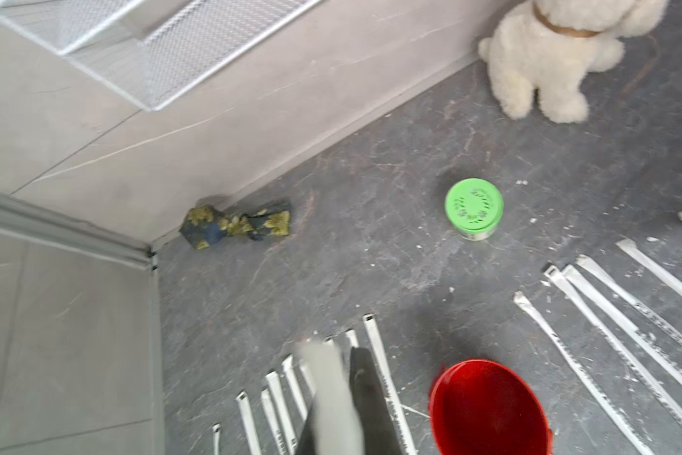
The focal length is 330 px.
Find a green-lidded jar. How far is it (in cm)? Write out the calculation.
Pixel: (472, 199)
Edge pixels: (454, 185), (495, 228)
Span in pixels = √((495 - 454)² + (228 - 185)²) = 59 px
Physical span ≈ 7.1 cm
Depth = focal length · physical span / span in pixels = 330 · 7.1 / 59 = 39.7 cm
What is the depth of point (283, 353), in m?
0.48
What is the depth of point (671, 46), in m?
0.45
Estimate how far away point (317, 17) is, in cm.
44.0
